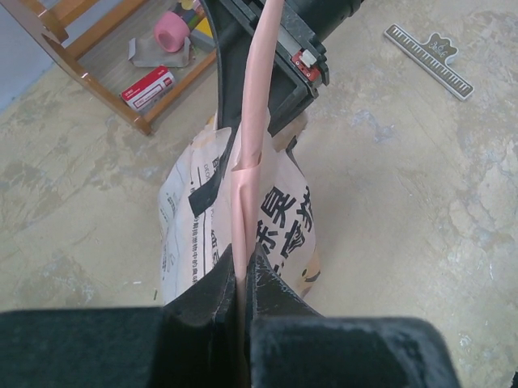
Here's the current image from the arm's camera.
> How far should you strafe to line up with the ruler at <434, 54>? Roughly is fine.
0.25 metres right, approximately.
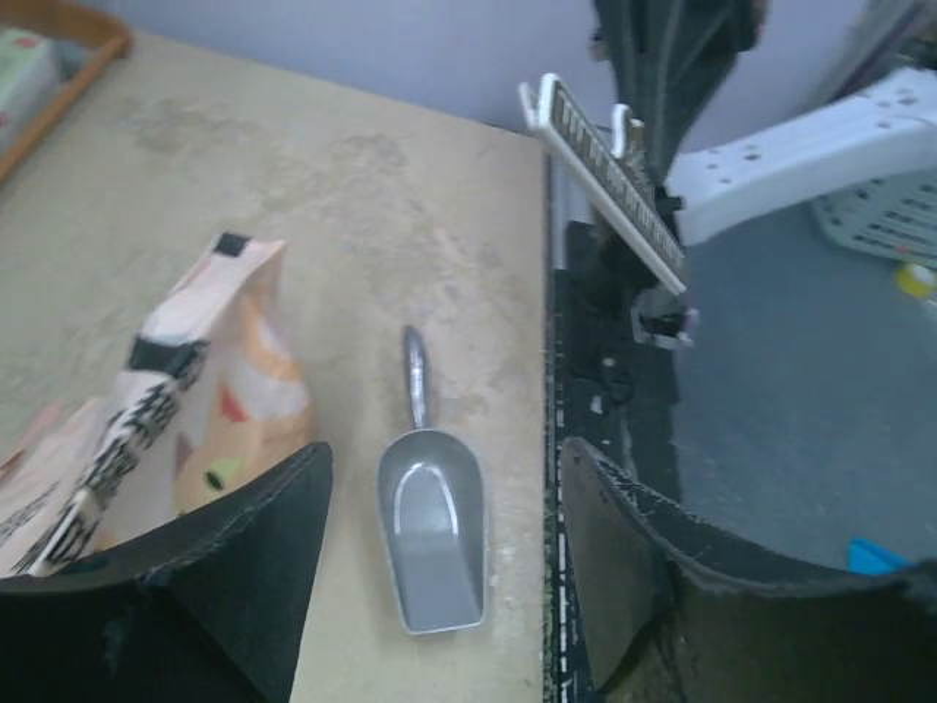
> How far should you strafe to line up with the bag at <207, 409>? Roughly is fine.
0.14 metres left, approximately.
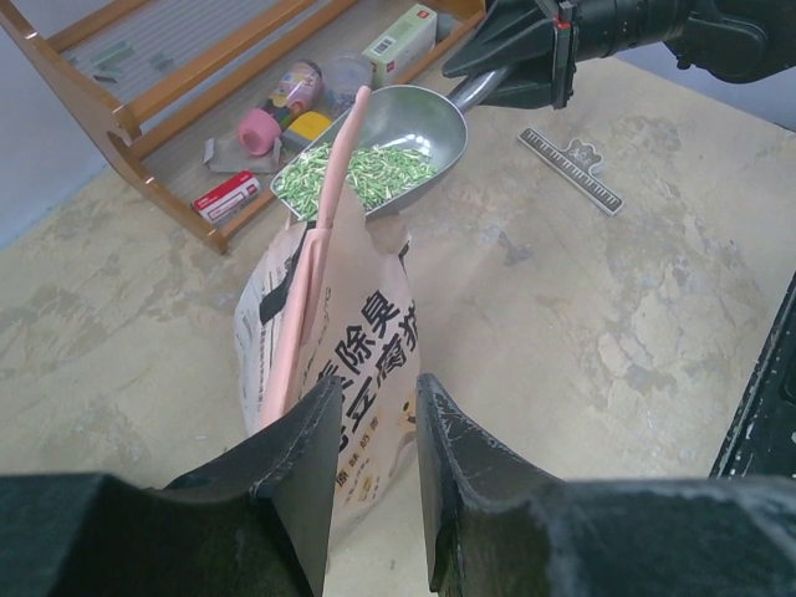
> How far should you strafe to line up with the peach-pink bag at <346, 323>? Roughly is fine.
0.02 metres left, approximately.
